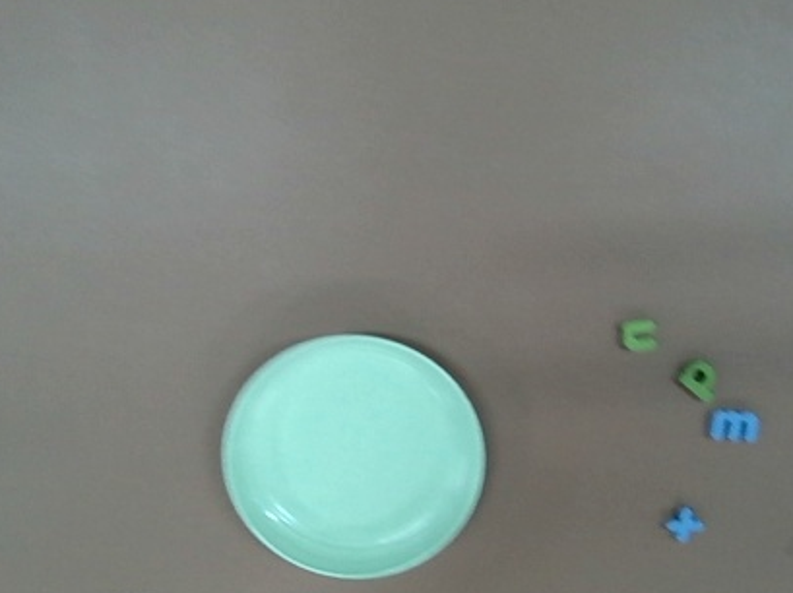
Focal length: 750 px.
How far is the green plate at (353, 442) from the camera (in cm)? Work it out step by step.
Physical size ≈ 20.2 cm
Edges: (223, 457), (485, 457)
Apparent size = 485 − 223 = 262 px
Depth = focal length × physical size / apparent size = 750 × 20.2 / 262 = 57.8 cm
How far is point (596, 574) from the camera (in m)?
0.639
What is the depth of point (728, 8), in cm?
53.9
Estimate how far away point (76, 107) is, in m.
0.539
